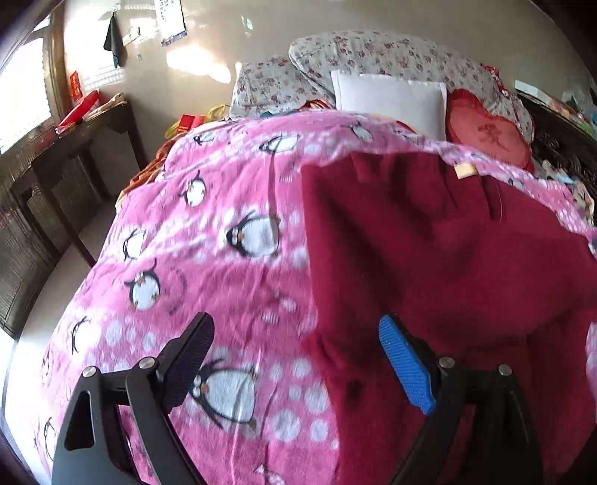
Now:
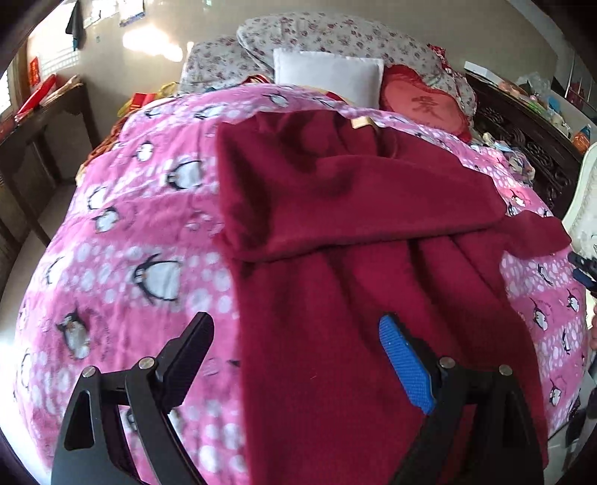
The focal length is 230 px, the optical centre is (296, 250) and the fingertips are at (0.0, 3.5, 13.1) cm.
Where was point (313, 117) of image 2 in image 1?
[416, 162]
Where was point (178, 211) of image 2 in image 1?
[247, 293]
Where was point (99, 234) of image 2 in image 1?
[134, 311]
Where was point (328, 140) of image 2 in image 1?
[438, 197]
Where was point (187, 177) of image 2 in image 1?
[257, 239]
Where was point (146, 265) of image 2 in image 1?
[206, 372]
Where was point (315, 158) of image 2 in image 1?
[430, 224]
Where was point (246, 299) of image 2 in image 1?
[350, 427]
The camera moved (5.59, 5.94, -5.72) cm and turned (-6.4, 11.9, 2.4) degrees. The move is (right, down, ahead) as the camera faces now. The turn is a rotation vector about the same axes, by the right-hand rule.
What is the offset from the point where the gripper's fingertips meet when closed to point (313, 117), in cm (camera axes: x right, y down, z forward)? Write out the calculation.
Match in image 1: (416, 162)
Lens distortion: too large to triangulate
Estimated depth ≈ 27.5 cm
Right of the camera ≈ 2.3 cm
Down from the camera ≈ -18.3 cm
From the fingertips = (right, down, depth) - fingertips = (2.3, -18.3, 27.5) - (0.0, 3.5, 13.1) = (2.3, -21.8, 14.4) cm
Between the fingers? no
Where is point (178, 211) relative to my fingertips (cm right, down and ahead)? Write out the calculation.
Match in image 1: (247, 293)
Lens distortion: too large to triangulate
Estimated depth ≈ 22.3 cm
Right of the camera ≈ -12.9 cm
Down from the camera ≈ -4.3 cm
From the fingertips = (right, down, depth) - fingertips = (-12.9, -4.3, 22.3) - (0.0, 3.5, 13.1) = (-12.9, -7.8, 9.2) cm
Between the fingers? no
